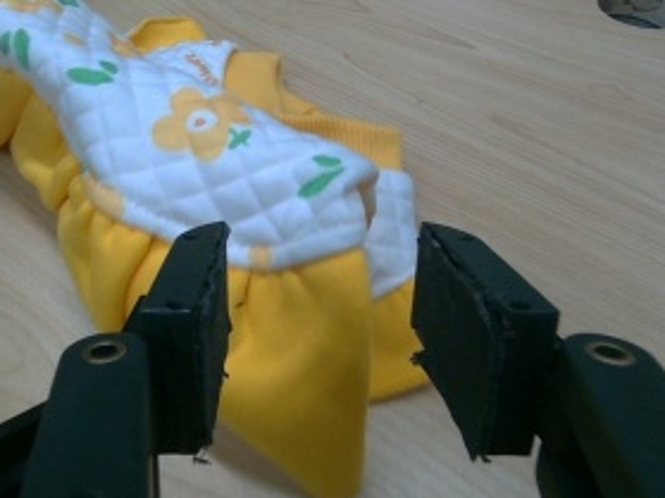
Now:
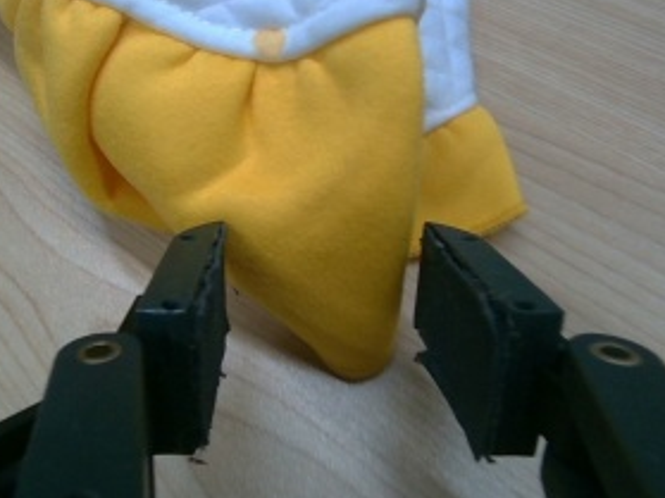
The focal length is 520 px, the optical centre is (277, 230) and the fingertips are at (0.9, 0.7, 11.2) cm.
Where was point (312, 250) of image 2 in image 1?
[295, 418]
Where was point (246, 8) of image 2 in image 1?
[243, 231]
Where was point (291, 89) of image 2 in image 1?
[277, 292]
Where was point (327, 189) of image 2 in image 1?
[305, 373]
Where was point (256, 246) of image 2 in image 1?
[254, 414]
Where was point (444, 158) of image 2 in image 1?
[397, 318]
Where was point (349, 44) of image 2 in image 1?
[317, 267]
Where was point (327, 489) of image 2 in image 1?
out of view
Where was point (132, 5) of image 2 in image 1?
[158, 229]
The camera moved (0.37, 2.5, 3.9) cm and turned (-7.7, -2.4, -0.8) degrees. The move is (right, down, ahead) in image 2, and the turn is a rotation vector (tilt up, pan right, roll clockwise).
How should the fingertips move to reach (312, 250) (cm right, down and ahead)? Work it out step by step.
Match in image 1: (295, 418)
Lens distortion: small
With the camera's turn undone = (295, 418) rotated by (7.7, 2.4, 0.8) degrees = (314, 343)
Shift in y = 343 - 250 = 93 px
Pixels from centre = 343 - 230 = 113 px
Depth = (focal length × move down - pixels from centre × move ahead) / shift = (520 × 2.5 - 113 × 3.9) / 93 = (1300 - 440.7) / 93 = 859.3 / 93 = 9.2 cm
Right of the camera = (x - centre x) × depth / focal length = (312 - 277) × 9.2 / 520 = 0.6 cm
Down from the camera = (y - centre y) × depth / focal length = (250 - 230) × 9.2 / 520 = 0.4 cm
Offset = (right, down, depth) - fingertips = (0.6, 0.4, 9.2) - (0.9, 0.7, 11.2) = (-0.3, -0.3, -2.0) cm
Between the fingers? yes
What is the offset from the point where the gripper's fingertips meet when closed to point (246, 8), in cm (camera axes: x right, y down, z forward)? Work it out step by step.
Match in image 1: (243, 231)
Lens distortion: small
With the camera's turn undone = (243, 231) rotated by (7.7, 2.4, 0.8) degrees = (265, 160)
Shift in y = 160 - 8 = 152 px
Pixels from centre = 160 - 230 = -70 px
Depth = (focal length × move down - pixels from centre × move ahead) / shift = (520 × 2.5 - (-70) × 3.9) / 152 = (1300 - (-273)) / 152 = 1573 / 152 = 10.3 cm
Right of the camera = (x - centre x) × depth / focal length = (246 - 277) × 10.3 / 520 = -0.6 cm
Down from the camera = (y - centre y) × depth / focal length = (8 - 230) × 10.3 / 520 = -4.4 cm
Offset = (right, down, depth) - fingertips = (-0.6, -4.4, 10.3) - (0.9, 0.7, 11.2) = (-1.5, -5.1, -0.9) cm
Between the fingers? no
